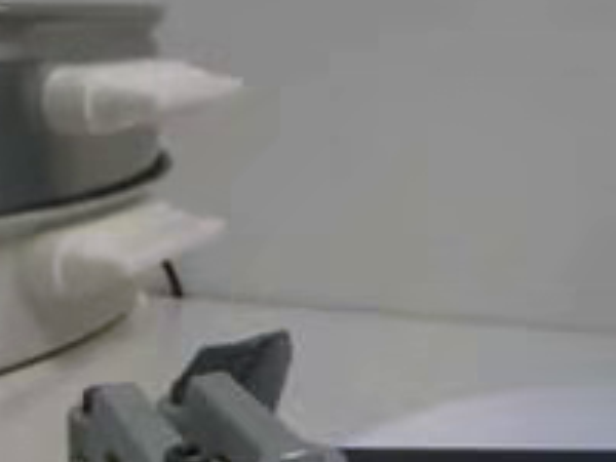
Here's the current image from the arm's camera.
larger camera distance the spot at 238,334 or the spot at 63,112: The spot at 238,334
which nearer the spot at 577,294 vs the spot at 60,386: The spot at 60,386
3D dist the spot at 238,334 to the spot at 60,386: 29.8 centimeters
the spot at 66,72–the spot at 577,294 distance: 43.1 centimeters
the spot at 63,112 to the spot at 352,272 dist: 39.5 centimeters
the spot at 352,272 depth from viewpoint: 74.2 centimeters
distance camera to the spot at 47,272: 38.2 centimeters
